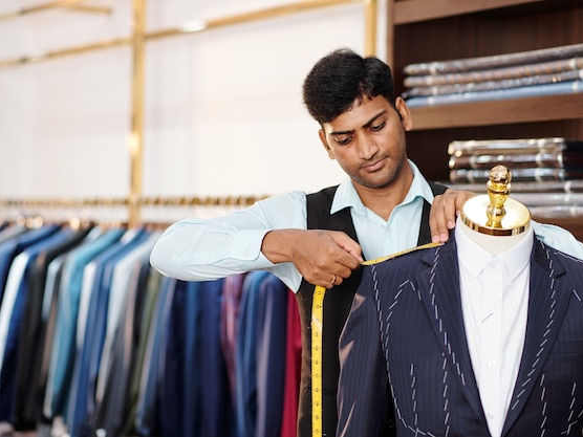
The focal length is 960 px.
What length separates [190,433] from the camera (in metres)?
3.77

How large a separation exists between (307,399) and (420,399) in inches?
17.7

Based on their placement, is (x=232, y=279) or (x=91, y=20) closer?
(x=232, y=279)

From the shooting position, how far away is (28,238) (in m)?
4.74

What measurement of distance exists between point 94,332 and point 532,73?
2.25 metres

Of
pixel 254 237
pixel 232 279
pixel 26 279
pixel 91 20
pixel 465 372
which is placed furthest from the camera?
pixel 91 20

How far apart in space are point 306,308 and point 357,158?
14.6 inches

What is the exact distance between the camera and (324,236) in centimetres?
195

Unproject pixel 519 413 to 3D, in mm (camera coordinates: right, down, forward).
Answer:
(409, 350, 1728)

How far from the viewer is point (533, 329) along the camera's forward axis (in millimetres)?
1771

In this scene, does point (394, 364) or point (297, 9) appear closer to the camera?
point (394, 364)

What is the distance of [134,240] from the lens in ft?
14.3

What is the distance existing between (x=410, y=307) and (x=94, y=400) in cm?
255

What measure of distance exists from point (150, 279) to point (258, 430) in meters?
0.87

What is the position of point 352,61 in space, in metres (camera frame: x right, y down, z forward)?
(0.14, -0.35, 2.15)

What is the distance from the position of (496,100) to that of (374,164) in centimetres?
93

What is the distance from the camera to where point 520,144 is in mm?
2868

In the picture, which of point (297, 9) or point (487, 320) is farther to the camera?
point (297, 9)

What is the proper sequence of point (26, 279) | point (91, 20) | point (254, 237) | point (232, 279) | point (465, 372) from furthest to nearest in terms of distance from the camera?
point (91, 20)
point (26, 279)
point (232, 279)
point (254, 237)
point (465, 372)

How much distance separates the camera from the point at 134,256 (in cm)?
414

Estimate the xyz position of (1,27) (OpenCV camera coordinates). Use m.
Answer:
(-1.76, -1.16, 5.86)

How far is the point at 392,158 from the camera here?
212 cm

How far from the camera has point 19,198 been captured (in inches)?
231
